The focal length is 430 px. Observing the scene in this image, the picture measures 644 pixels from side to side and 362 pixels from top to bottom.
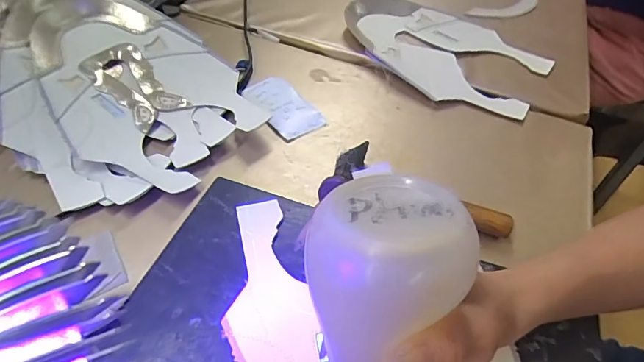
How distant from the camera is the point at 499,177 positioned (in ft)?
1.38

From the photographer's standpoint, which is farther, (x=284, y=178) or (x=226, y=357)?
(x=284, y=178)

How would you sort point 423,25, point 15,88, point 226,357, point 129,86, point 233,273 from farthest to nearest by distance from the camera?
point 423,25 → point 129,86 → point 15,88 → point 233,273 → point 226,357

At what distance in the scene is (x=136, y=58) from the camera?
451mm

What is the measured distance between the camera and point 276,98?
460mm

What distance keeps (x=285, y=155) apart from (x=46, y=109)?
8.62 inches

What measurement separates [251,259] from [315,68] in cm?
28.4

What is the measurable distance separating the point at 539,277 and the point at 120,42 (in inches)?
17.52

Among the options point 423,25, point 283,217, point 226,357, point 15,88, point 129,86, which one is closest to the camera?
point 226,357

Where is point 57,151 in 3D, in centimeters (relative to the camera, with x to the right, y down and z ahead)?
(-23.1, -2.5, 37.2)

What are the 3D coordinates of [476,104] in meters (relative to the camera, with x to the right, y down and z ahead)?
(0.173, -0.085, 0.474)

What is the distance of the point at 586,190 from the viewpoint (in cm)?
40.2

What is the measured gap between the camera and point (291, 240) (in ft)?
1.06

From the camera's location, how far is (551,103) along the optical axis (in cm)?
47.8

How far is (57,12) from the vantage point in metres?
0.43

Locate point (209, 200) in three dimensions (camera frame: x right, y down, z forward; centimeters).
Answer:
(-9.2, 1.6, 34.7)

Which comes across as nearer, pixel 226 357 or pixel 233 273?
pixel 226 357

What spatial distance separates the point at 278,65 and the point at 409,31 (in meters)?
0.18

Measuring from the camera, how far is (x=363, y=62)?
0.52 meters

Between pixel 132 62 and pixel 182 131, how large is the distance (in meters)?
0.10

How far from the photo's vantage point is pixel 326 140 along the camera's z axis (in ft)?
1.42

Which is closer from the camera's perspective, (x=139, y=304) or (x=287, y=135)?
(x=139, y=304)

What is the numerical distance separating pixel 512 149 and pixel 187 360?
361mm
